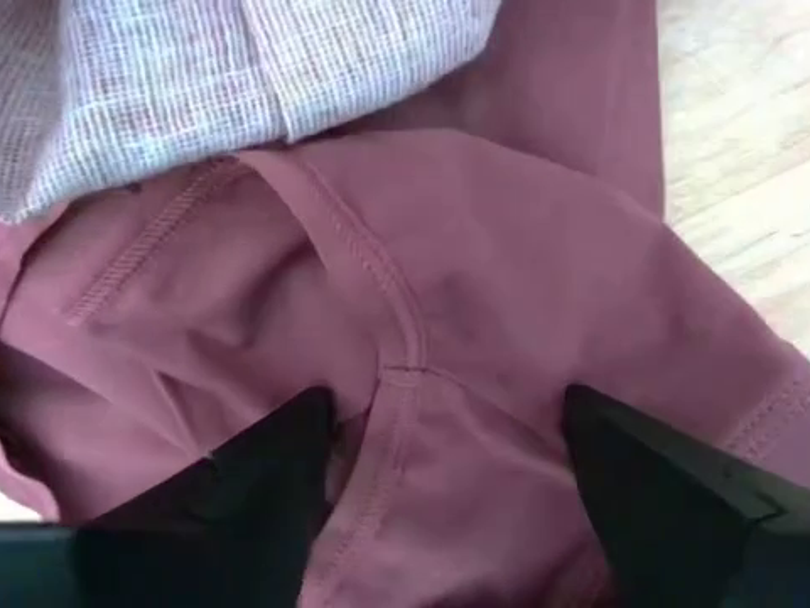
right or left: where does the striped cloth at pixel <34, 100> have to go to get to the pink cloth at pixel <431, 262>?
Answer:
right
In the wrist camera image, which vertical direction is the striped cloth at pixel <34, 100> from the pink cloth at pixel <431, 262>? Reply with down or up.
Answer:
up
